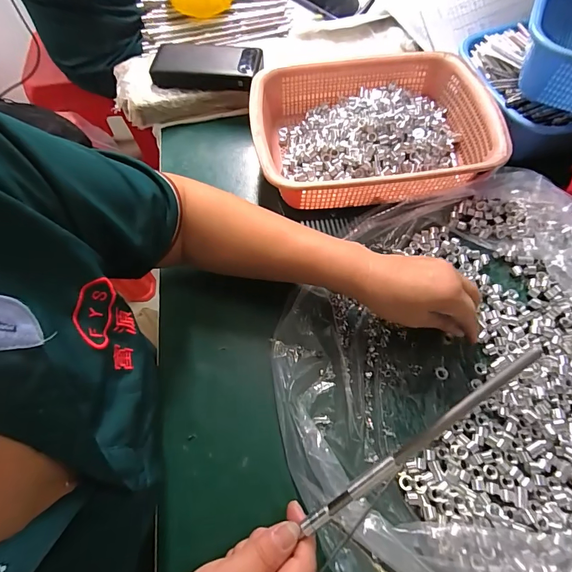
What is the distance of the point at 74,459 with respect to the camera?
197 millimetres

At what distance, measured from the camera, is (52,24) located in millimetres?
843

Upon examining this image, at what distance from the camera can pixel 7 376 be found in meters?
0.17

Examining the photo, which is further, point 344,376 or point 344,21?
point 344,21

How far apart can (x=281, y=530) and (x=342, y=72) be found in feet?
1.74

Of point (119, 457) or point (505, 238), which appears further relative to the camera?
point (505, 238)

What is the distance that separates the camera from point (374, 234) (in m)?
0.45

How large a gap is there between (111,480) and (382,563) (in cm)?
23.4

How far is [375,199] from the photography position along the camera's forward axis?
0.46 meters

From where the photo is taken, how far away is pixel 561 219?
0.42m

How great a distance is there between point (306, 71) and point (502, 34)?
0.28m

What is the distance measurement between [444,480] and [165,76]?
1.947 feet

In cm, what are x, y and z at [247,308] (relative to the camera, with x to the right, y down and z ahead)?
(-4.3, 2.6, 42.1)

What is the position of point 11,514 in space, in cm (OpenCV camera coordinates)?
(-13.5, 11.3, 18.2)

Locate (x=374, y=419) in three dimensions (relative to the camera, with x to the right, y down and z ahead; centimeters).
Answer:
(8.8, 13.2, 36.5)

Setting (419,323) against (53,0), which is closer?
(419,323)

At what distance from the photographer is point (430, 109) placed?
523mm

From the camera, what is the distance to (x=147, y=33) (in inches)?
23.12

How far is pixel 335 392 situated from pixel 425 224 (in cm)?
23.4

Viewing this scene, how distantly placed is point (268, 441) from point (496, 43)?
0.60 m

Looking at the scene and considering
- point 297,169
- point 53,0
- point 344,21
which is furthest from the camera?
point 53,0

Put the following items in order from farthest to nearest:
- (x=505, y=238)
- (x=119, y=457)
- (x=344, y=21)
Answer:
(x=344, y=21), (x=505, y=238), (x=119, y=457)

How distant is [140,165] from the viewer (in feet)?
1.07
